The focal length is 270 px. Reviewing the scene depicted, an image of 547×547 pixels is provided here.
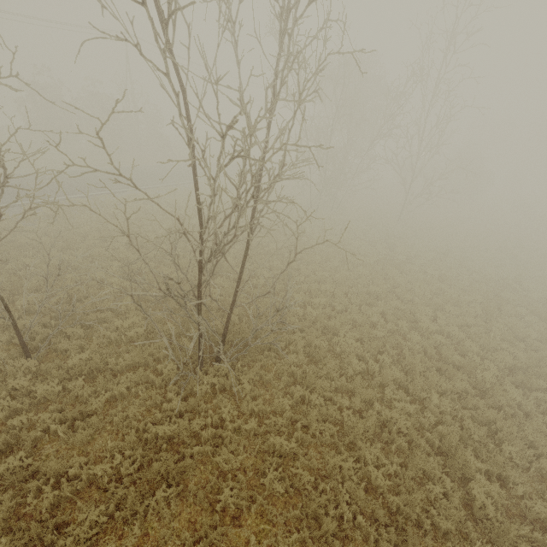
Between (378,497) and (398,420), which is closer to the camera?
(378,497)

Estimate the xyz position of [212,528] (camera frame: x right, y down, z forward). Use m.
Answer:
(-1.21, 5.07, 5.44)

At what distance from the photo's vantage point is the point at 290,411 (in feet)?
25.1

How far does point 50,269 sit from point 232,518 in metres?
11.3

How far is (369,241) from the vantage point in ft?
61.5

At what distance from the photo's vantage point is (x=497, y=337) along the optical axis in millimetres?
11703

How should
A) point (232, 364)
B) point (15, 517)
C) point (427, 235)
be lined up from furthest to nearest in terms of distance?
point (427, 235) > point (232, 364) > point (15, 517)

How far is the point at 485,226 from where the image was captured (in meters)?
27.6

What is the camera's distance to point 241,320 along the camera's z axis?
1073 centimetres

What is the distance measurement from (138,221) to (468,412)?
731 inches

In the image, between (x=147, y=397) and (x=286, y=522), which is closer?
(x=286, y=522)

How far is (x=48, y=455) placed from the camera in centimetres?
610

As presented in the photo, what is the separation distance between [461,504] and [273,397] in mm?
5042

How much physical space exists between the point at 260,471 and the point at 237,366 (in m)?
2.82

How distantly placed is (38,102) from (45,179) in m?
14.2

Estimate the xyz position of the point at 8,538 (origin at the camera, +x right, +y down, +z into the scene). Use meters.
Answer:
(-4.60, 4.61, 4.75)

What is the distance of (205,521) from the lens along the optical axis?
516cm

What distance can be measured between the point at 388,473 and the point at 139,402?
658 cm

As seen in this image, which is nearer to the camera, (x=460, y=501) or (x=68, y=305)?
(x=460, y=501)

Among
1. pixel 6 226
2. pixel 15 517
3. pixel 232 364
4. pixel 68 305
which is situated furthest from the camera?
pixel 6 226

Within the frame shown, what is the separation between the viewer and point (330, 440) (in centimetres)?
713

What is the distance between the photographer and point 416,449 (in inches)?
291
